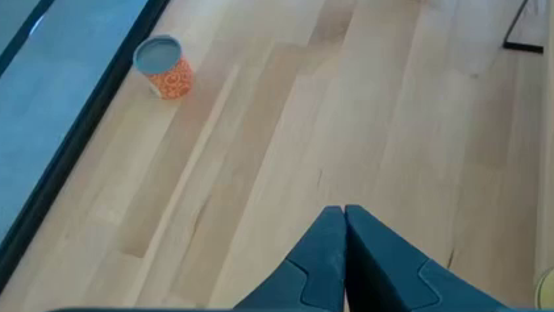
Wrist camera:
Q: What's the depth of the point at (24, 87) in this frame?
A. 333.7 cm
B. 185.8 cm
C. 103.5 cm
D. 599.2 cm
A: B.
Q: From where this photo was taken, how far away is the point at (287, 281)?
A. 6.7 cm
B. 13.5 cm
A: A.
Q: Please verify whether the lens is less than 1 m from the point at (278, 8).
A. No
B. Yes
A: B.
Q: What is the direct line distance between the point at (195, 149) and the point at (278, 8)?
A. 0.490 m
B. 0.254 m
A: B.
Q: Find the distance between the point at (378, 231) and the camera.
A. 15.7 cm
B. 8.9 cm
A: B.
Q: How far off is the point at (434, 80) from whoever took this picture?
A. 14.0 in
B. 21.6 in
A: B.
